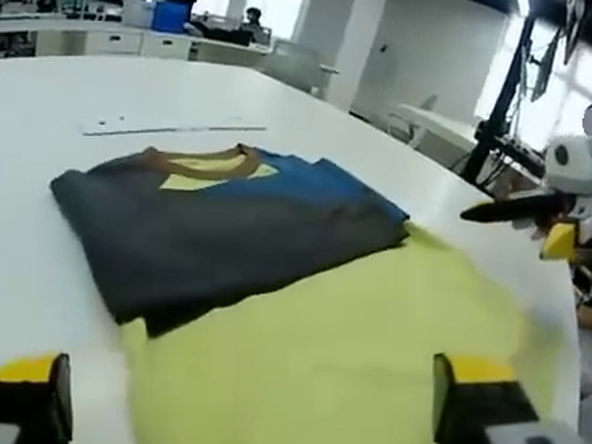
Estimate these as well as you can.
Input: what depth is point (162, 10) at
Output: Approximately 2.01 m.
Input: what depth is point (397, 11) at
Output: Approximately 4.26 m.
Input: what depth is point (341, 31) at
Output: Approximately 3.73 m.
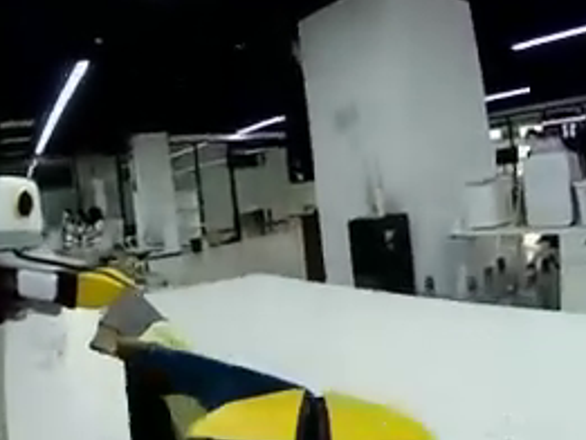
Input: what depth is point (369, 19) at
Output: Approximately 3.11 m.
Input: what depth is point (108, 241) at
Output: Approximately 5.33 m.
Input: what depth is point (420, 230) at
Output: Approximately 3.04 m.
